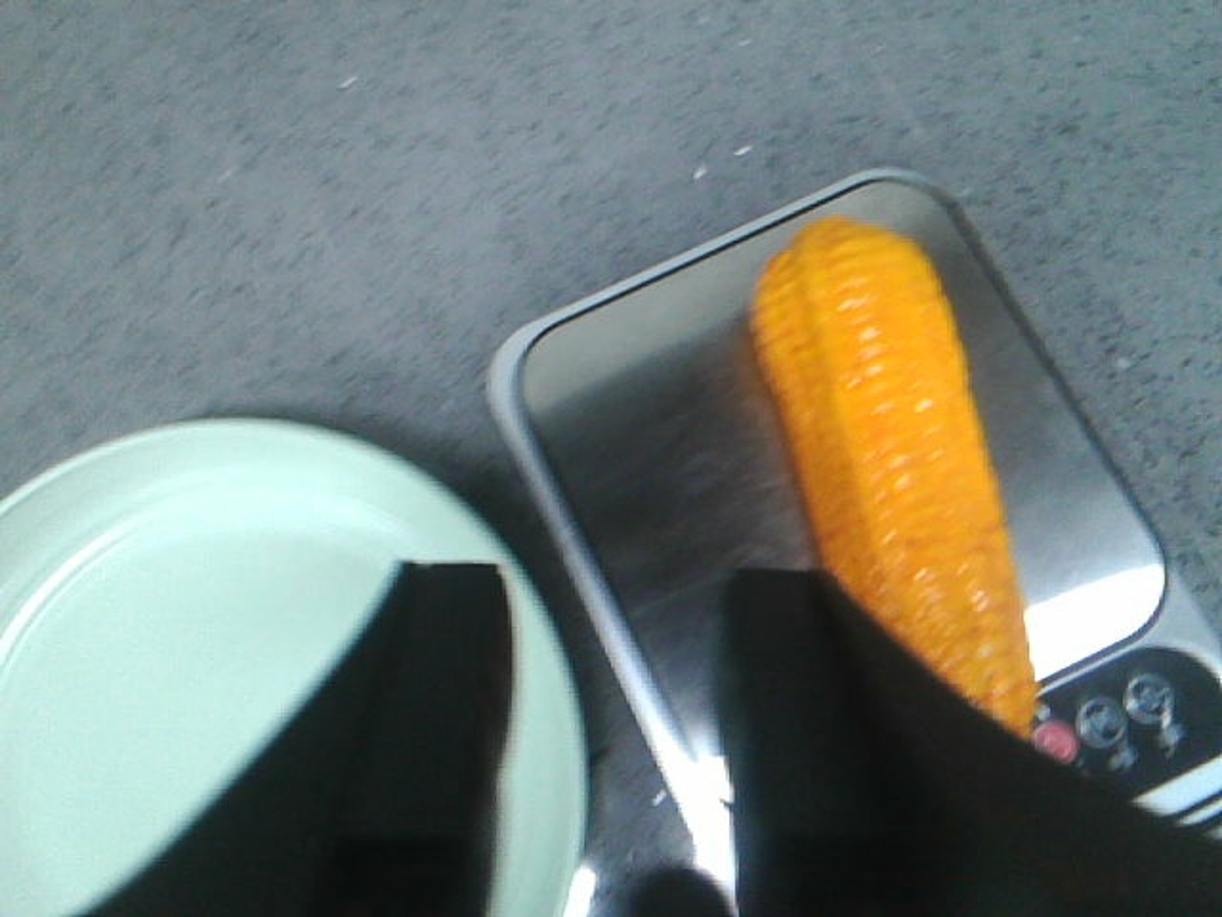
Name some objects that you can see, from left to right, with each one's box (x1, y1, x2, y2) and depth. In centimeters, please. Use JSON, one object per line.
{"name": "light green plate", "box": [0, 420, 586, 917], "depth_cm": 27.5}
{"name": "silver kitchen scale", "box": [491, 170, 1222, 881], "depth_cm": 26.5}
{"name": "orange corn cob", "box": [752, 216, 1037, 736], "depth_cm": 21.1}

